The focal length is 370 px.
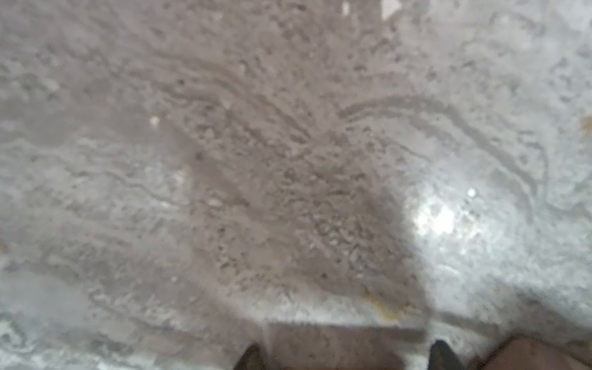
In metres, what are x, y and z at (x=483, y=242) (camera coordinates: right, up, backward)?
(0.045, -0.013, -0.083)

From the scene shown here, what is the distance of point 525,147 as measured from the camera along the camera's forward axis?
71 millimetres

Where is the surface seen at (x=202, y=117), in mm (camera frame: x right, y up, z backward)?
(-17, 12, -69)

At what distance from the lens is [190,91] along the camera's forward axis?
6.7 cm

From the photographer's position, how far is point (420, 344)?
0.328ft

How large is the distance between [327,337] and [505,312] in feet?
0.156

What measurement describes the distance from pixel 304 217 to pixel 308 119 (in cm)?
2.1

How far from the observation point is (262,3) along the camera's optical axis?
0.059 m

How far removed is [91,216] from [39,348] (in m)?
0.039

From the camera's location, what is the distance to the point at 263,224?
0.265ft

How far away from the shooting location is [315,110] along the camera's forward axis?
2.68 inches

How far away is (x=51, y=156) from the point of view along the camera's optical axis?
0.073 m

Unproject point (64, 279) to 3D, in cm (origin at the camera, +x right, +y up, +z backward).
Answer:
(-4.8, -1.8, -8.8)

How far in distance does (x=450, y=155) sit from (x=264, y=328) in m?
0.059

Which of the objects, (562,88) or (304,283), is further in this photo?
(304,283)

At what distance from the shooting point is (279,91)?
0.066 m

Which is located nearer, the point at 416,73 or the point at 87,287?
the point at 416,73

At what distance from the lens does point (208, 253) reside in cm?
8.5
